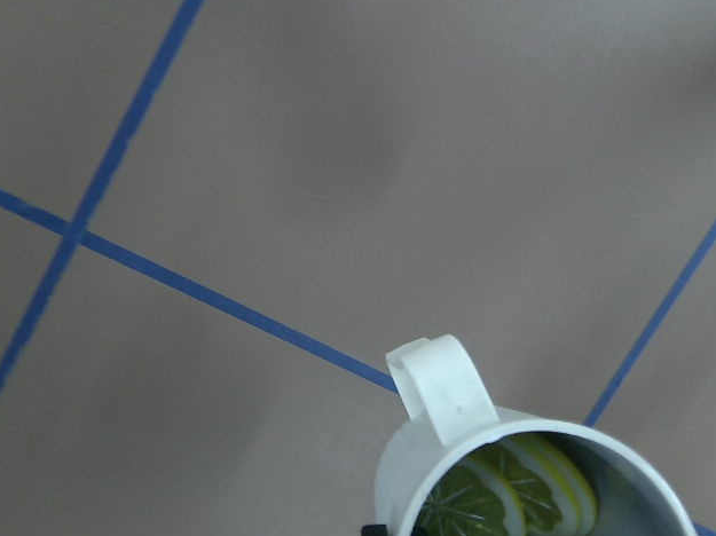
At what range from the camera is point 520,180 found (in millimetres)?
368

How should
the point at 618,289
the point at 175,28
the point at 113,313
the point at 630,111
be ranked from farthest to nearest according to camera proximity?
the point at 618,289 > the point at 630,111 > the point at 113,313 > the point at 175,28

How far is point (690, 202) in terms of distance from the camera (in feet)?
1.290

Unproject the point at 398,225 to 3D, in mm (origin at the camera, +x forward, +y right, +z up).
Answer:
(361, 27, 29)

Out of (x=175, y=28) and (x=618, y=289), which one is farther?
(x=618, y=289)

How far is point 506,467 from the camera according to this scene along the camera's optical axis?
0.170 metres

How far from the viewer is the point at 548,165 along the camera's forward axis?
369 millimetres

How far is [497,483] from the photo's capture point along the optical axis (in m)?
0.167

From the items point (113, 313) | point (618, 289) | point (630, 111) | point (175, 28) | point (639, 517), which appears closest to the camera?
point (639, 517)

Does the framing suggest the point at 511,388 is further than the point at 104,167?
Yes

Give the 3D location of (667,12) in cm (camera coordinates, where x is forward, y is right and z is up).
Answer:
(35.7, 20.7, 17.2)

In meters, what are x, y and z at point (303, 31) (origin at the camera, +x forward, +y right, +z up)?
(0.323, -0.033, 0.143)

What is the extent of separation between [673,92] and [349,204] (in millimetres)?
239

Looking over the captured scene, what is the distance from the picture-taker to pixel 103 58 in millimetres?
309

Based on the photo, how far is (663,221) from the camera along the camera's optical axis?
39.4 centimetres

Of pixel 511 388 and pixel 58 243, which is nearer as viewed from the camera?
pixel 58 243

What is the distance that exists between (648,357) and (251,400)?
0.309 meters

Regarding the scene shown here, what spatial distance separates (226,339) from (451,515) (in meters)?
0.232

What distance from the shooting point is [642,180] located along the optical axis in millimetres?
383

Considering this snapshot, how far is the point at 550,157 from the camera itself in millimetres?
367

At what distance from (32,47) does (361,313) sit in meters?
0.255

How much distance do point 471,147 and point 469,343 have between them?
0.460ft

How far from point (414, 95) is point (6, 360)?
0.313 metres
